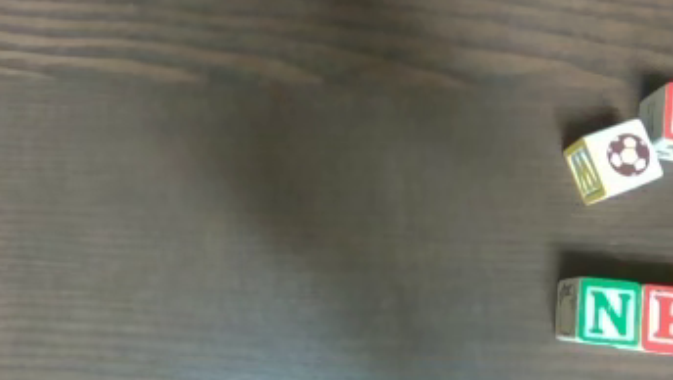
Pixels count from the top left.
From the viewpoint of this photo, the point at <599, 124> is 0.325m away.
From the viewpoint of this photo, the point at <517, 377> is 0.300m away.
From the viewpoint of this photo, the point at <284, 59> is 0.333m away.
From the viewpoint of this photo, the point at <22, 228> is 0.318m away.
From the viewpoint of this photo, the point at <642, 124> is 0.316m away.
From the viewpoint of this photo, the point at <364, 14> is 0.338m away.
